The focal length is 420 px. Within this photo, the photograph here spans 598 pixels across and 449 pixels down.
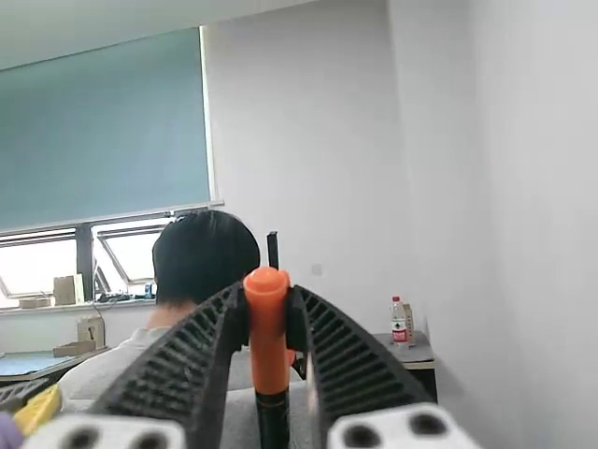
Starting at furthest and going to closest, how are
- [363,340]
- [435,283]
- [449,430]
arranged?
[435,283]
[363,340]
[449,430]

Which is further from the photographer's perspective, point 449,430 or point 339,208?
point 339,208

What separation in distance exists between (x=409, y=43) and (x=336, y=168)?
64.0 centimetres

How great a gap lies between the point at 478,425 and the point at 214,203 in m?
1.53

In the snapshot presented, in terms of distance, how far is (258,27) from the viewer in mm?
2185

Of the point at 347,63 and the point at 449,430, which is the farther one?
the point at 347,63

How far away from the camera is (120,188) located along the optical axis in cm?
237.3

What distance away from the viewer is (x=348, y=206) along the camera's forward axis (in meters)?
2.08

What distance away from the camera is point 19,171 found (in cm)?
249.1

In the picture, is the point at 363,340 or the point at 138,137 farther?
the point at 138,137

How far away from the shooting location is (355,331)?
0.11 metres

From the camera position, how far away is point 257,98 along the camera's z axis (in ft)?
7.20

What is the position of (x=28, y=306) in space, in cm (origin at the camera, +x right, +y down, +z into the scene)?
(-158.7, 51.5, 254.7)

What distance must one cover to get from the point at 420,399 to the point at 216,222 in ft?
2.18

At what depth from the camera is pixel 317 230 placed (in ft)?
6.88

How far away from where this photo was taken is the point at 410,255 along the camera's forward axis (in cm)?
200.3

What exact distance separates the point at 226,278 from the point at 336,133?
154.0cm

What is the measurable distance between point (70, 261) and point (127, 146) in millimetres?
767

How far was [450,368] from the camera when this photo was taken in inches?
65.92

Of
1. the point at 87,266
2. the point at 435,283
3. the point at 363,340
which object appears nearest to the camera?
the point at 363,340

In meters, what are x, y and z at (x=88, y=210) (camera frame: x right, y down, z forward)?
(-1.159, -0.052, 2.403)

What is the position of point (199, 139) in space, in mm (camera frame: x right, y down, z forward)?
(-509, -435, 2295)

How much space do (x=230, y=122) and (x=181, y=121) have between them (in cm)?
29.8
